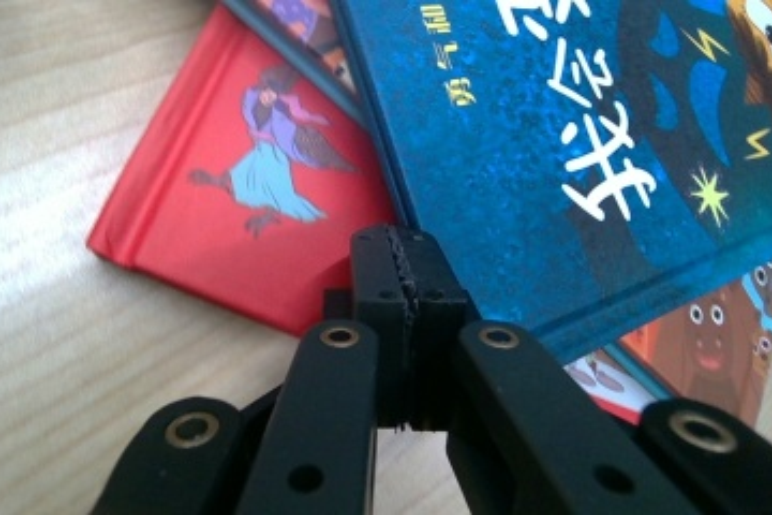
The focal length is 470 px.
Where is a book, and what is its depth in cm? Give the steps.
Position in the image: (247, 194)
Edge pixels: (150, 125), (348, 237)
Size in the image = sqrt((348 - 150)^2 + (237 - 125)^2) = 227 px
Physical size: about 5.0 cm
Depth = focal length * physical size / size in the image = 470 * 5.0 / 227 = 10.4 cm
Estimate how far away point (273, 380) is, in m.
0.11
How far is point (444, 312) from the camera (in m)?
0.08
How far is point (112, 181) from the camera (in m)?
0.10
